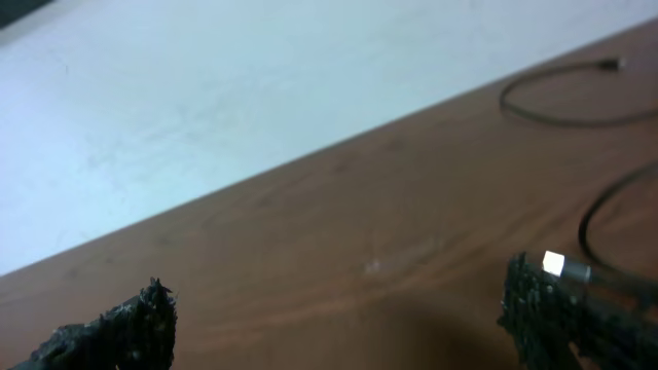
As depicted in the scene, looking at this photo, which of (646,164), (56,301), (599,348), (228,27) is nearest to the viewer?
(599,348)

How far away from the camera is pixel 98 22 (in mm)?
487

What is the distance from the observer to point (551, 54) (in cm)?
53.4

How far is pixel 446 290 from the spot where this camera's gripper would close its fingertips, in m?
0.231

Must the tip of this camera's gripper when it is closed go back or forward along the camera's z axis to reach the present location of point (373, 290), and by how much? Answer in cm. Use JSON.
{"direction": "forward", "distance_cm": 22.6}

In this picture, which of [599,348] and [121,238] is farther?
[121,238]

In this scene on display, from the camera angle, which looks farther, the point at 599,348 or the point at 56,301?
the point at 56,301

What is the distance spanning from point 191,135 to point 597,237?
0.568 meters

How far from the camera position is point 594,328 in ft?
0.208

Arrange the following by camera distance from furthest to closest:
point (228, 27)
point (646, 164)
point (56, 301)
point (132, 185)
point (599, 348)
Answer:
point (132, 185)
point (56, 301)
point (228, 27)
point (646, 164)
point (599, 348)

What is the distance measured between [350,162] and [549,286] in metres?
0.459

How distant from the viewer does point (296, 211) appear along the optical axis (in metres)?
0.481

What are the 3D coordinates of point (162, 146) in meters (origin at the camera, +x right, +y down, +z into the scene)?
(-0.289, -0.066, 0.589)

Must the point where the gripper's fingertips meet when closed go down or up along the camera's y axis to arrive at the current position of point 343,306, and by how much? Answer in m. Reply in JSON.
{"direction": "down", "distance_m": 0.083}

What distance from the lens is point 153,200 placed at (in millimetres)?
650

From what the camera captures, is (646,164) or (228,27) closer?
(646,164)

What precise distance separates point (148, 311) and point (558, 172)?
0.396 meters

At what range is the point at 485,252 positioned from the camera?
307 millimetres

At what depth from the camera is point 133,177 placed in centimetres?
62.0

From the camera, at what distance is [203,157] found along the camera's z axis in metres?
0.604

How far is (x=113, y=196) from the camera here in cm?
64.2

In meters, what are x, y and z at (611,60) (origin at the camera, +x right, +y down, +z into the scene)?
(0.410, -0.177, 0.475)

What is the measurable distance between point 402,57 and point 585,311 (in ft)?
1.692

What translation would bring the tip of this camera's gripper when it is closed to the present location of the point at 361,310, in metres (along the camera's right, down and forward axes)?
(0.033, 0.083, 0.213)

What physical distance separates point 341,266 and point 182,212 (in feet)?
1.278

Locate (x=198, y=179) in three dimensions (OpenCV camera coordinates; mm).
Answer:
(-240, -8, 628)

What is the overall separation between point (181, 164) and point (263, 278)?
32.3cm
